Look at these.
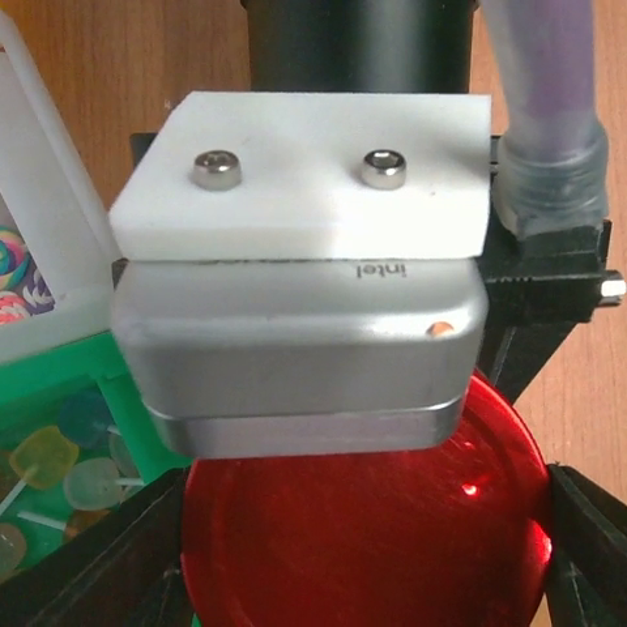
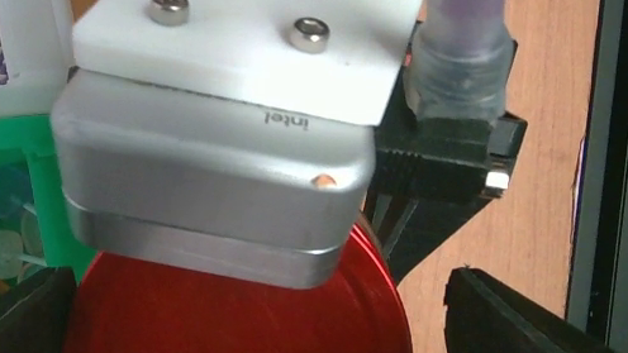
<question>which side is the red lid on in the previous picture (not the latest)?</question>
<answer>Right.</answer>
